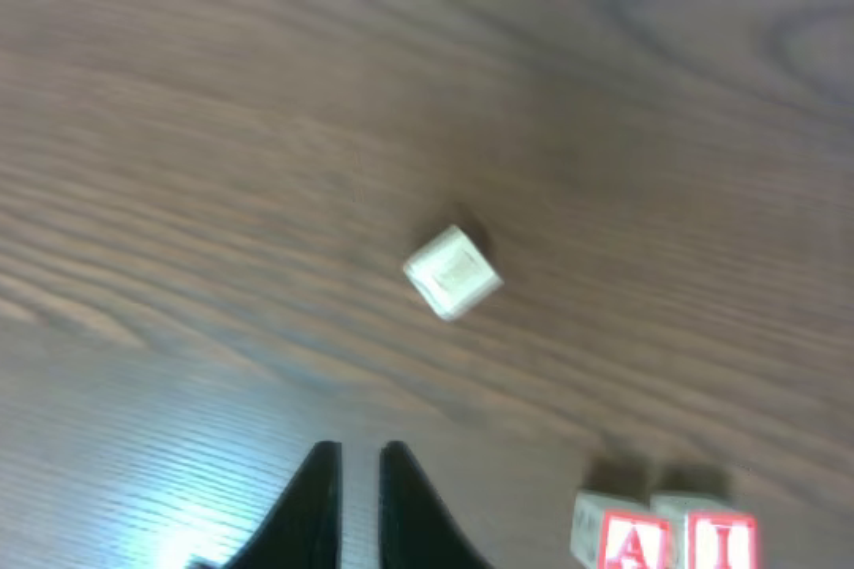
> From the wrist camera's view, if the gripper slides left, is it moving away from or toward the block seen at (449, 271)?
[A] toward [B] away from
B
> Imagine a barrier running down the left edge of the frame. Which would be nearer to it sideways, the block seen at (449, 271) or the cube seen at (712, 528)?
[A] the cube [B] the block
B
